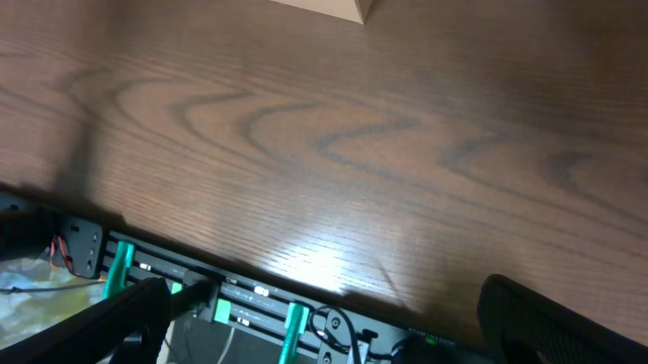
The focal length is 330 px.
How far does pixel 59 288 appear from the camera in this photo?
0.411m

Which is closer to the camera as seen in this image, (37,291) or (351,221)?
(351,221)

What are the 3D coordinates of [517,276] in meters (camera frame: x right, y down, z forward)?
(0.189, 0.092, 0.313)

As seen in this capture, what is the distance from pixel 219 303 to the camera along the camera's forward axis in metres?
0.377

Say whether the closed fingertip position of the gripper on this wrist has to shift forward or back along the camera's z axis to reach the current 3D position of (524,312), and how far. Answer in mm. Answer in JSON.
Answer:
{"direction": "back", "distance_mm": 22}

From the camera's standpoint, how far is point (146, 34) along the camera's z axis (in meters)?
0.435

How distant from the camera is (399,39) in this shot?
0.350 m

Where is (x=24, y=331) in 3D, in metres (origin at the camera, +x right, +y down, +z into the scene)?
(-0.381, 0.194, 0.419)

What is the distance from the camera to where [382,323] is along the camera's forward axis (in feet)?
1.053

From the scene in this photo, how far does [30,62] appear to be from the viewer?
1.599 ft

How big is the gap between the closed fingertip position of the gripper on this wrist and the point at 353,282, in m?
0.272

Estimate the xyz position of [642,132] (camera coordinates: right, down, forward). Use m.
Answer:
(0.288, -0.043, 0.292)

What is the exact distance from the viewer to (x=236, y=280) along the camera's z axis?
37.9 cm

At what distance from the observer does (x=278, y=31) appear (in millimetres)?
386

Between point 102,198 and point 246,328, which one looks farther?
point 102,198

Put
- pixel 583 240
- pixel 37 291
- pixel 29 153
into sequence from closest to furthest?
pixel 583 240 < pixel 37 291 < pixel 29 153

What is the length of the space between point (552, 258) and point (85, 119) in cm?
59.1

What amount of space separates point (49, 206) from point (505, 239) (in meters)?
0.559

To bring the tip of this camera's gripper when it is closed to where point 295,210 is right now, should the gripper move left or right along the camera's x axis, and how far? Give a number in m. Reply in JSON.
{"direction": "left", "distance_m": 0.029}

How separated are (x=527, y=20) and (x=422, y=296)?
0.293 metres

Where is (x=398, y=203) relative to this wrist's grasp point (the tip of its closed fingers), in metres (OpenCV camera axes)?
(0.081, -0.011, 0.250)

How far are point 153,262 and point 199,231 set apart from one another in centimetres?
6.7

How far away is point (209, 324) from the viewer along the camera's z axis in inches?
15.40

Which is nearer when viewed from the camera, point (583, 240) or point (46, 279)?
point (583, 240)

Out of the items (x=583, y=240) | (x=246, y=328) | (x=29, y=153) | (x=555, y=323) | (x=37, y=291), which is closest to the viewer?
(x=555, y=323)

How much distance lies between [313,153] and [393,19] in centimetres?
16.8

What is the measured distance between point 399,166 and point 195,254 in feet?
0.875
